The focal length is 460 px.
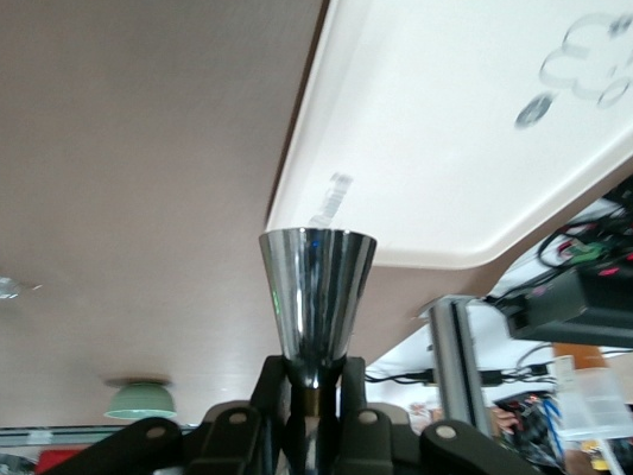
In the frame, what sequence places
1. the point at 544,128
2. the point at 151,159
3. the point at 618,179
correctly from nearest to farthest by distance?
1. the point at 544,128
2. the point at 151,159
3. the point at 618,179

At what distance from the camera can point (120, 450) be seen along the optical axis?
107 mm

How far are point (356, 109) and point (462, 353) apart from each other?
358 mm

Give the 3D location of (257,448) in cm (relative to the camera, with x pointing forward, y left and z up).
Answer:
(11.2, 1.4, -5.1)

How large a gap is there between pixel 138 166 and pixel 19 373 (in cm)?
71.8

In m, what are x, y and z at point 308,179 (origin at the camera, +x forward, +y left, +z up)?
(0.328, 0.006, 0.041)

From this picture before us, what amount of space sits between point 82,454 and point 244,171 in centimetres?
23.5

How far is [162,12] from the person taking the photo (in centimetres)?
21.2

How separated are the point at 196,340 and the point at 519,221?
0.491 metres

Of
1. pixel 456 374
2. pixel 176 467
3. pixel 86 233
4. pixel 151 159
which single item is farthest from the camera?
pixel 456 374

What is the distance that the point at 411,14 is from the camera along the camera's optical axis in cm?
21.0

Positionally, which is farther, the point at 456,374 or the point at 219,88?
the point at 456,374

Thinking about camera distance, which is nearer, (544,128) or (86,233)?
(544,128)

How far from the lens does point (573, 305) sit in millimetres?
490

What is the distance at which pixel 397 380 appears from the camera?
1.062m

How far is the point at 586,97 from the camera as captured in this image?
0.261 m

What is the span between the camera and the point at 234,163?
313mm

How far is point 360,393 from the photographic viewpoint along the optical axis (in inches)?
5.34

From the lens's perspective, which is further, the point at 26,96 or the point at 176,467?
the point at 26,96

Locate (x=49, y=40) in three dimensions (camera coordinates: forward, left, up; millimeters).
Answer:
(225, 128, 95)

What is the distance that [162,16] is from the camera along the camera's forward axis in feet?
0.700

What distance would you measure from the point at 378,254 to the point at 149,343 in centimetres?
42.3

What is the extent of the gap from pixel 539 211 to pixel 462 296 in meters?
0.197
